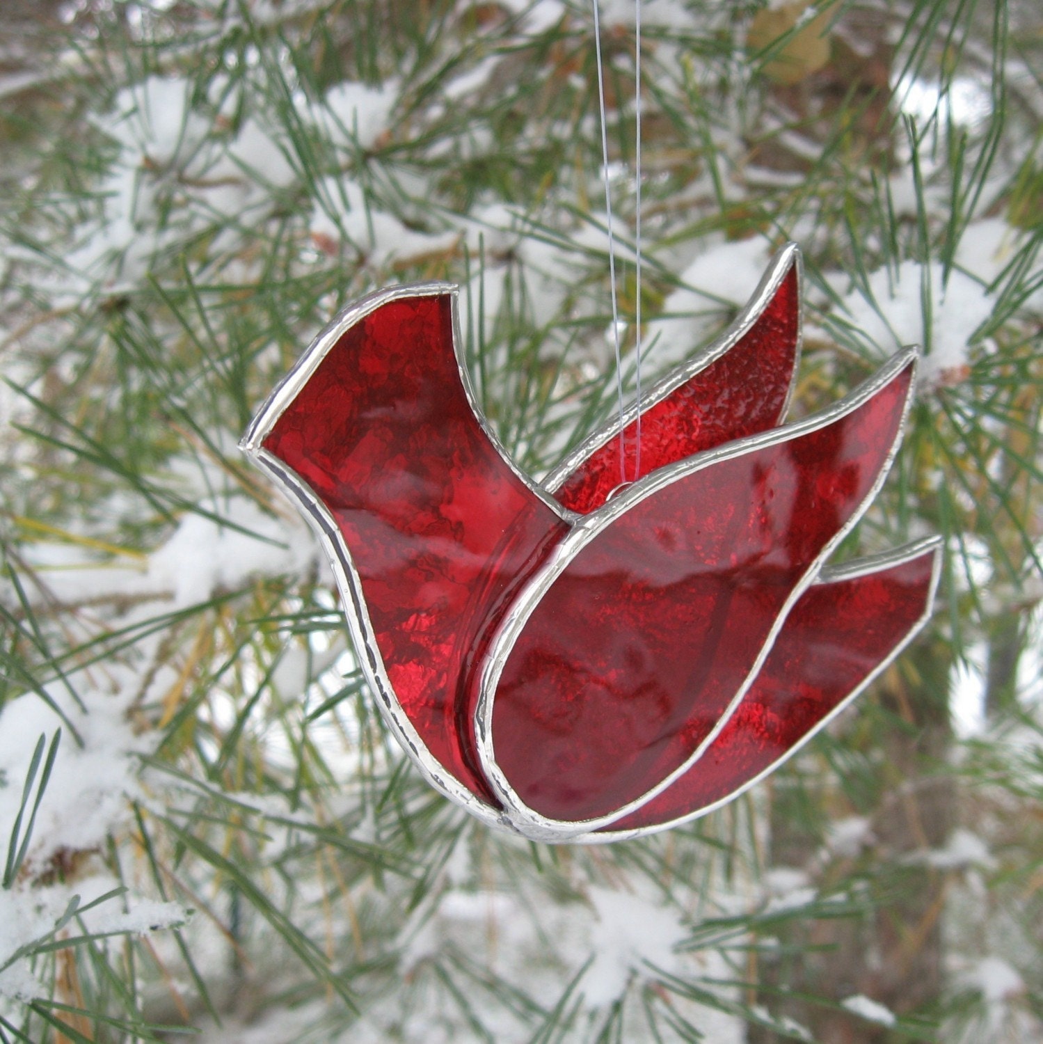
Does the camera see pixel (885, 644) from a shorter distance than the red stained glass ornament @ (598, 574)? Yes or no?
no
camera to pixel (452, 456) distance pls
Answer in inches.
around 8.2 in
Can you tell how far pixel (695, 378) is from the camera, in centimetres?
around 24.2 cm
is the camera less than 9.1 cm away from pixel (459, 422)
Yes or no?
no
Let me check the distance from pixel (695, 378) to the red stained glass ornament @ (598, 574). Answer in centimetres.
around 4.8 cm
